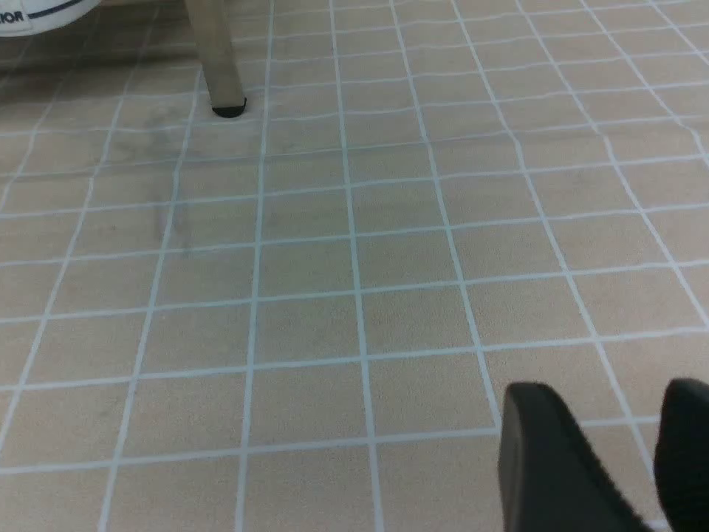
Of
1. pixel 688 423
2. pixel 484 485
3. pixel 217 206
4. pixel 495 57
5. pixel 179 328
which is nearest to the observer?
pixel 688 423

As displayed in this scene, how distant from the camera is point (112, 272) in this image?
33.8cm

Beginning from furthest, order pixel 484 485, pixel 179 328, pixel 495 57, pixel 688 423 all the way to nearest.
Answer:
1. pixel 495 57
2. pixel 179 328
3. pixel 484 485
4. pixel 688 423

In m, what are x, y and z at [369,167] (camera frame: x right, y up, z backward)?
(0.009, 0.058, -0.394)

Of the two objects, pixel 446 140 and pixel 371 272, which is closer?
pixel 371 272

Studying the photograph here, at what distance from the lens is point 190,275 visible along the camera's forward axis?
33.3 cm

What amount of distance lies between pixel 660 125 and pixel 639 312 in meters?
0.158

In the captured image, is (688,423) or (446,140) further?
(446,140)

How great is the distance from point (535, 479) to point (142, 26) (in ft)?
1.874

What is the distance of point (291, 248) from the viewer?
1.131 ft

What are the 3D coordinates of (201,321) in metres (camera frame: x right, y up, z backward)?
(-0.072, -0.026, -0.310)

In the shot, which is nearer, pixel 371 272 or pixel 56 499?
pixel 56 499

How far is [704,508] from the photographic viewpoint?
10.9cm

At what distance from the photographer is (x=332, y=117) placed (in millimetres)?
438

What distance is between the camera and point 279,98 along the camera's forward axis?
1.513 ft

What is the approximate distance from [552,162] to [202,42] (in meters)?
0.219

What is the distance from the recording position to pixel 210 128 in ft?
1.435

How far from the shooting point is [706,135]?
15.56 inches

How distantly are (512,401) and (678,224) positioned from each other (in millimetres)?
269

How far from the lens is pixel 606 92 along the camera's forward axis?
438mm

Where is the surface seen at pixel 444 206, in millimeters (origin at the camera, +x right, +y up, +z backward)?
(48, 32, -363)

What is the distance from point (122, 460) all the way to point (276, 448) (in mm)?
60

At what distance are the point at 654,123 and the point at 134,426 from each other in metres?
0.336
